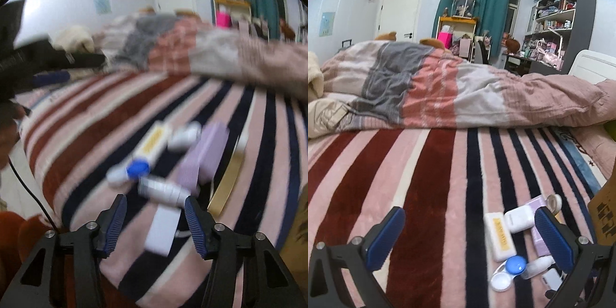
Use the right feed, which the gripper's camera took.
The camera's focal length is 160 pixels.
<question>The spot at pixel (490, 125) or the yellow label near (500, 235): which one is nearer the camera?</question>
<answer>the yellow label near (500, 235)</answer>
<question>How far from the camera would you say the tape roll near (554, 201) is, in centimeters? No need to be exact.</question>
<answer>~24 cm</answer>
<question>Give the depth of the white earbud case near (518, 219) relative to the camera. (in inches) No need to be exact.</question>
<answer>~9 in</answer>
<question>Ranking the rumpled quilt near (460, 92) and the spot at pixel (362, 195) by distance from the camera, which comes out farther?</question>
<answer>the rumpled quilt near (460, 92)</answer>
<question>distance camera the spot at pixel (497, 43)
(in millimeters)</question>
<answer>~2081 mm</answer>
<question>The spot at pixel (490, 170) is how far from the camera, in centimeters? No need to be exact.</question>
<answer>~33 cm</answer>
